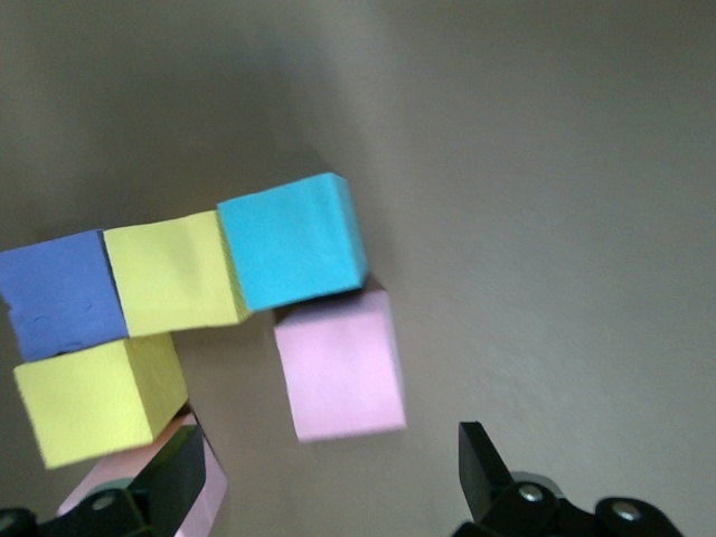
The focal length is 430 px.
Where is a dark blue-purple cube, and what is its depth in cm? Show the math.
Location: (62, 293)
Endpoints: (46, 242), (73, 350)
Apparent size = √((73 - 46)² + (350 - 242)²) = 111 px
Actual size ≈ 5.8 cm
Distance = focal length × actual size / apparent size = 430 × 5.8 / 111 = 22.5 cm
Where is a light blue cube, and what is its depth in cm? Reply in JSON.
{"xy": [293, 239], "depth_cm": 21.2}
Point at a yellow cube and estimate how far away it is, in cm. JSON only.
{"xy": [177, 272], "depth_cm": 22.0}
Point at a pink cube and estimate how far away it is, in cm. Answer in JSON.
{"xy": [341, 363], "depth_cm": 22.4}
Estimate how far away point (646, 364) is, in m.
0.269
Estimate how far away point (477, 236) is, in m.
0.265
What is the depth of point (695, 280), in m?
0.259
